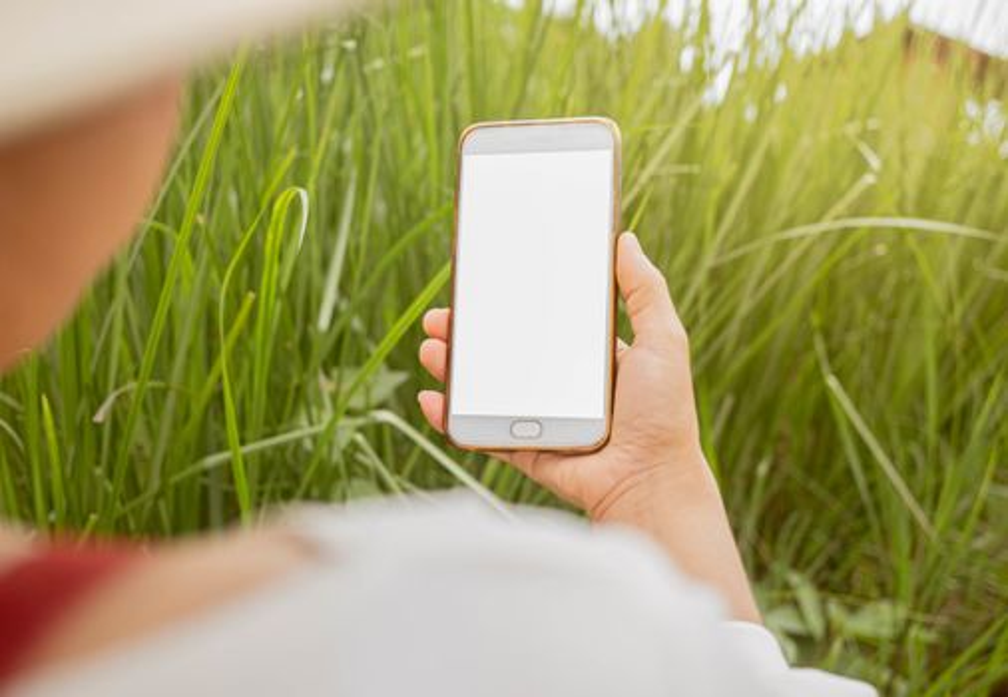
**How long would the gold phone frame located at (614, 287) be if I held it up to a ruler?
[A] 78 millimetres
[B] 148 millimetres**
[B]

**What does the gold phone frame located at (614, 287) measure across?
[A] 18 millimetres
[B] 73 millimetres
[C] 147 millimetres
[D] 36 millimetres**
[B]

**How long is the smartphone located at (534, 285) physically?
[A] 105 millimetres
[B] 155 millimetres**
[B]

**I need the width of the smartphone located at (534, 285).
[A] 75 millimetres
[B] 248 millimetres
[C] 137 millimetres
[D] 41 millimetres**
[A]

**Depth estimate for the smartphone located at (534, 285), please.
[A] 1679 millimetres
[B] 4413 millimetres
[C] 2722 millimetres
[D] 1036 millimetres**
[D]

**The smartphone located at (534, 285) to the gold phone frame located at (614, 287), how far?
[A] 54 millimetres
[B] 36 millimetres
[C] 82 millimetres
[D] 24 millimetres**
[A]

